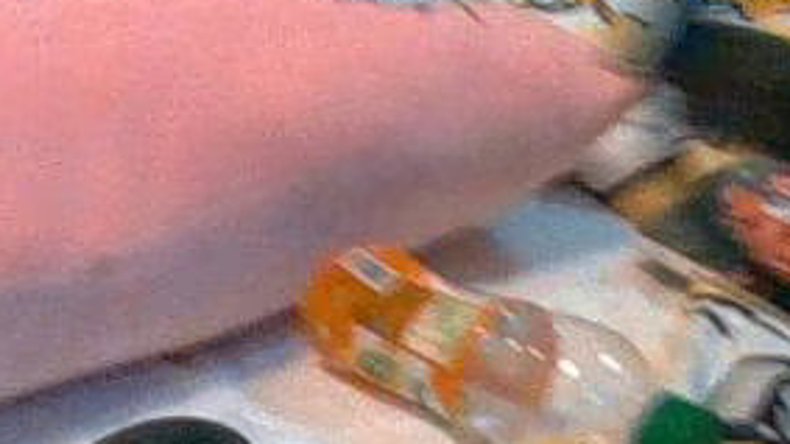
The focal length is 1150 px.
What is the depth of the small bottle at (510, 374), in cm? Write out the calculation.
Physical size ≈ 6.1 cm
Opposite edges: (466, 443), (551, 312)
Apparent size = sqrt((551 - 466)^2 + (443 - 312)^2) = 156 px
Depth = focal length * physical size / apparent size = 1150 * 6.1 / 156 = 45.0 cm
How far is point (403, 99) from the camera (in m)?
0.48
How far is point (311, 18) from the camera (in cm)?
48.3
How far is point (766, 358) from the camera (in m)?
0.46
